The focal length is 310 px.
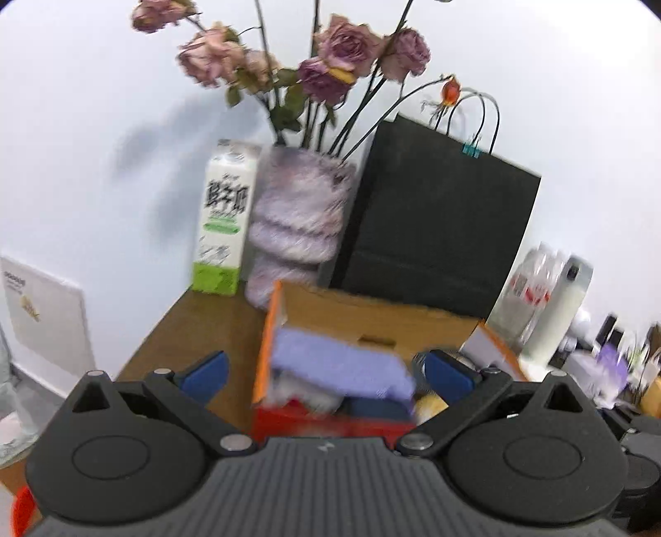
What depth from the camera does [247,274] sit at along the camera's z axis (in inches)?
19.98

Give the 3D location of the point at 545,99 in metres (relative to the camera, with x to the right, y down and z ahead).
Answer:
(0.431, -0.350, 0.421)

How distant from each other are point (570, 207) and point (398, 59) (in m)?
0.513

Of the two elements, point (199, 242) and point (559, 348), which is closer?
point (199, 242)

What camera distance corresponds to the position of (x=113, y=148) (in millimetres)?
465

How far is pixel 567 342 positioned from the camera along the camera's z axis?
569 mm

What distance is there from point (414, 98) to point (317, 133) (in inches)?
8.49

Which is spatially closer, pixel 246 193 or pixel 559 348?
pixel 246 193

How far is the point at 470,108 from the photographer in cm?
44.6

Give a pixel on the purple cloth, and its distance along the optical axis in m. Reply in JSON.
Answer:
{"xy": [339, 364], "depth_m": 0.296}

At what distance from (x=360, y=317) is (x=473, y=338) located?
196 millimetres

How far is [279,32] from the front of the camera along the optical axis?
0.399m

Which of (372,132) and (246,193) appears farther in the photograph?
(372,132)

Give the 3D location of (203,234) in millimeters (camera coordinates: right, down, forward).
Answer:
(-181, -61, 423)

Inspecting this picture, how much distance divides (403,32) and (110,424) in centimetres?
39.6

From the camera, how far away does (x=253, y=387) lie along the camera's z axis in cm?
30.9

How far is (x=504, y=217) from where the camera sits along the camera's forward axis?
0.404m

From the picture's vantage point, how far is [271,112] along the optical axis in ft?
1.116
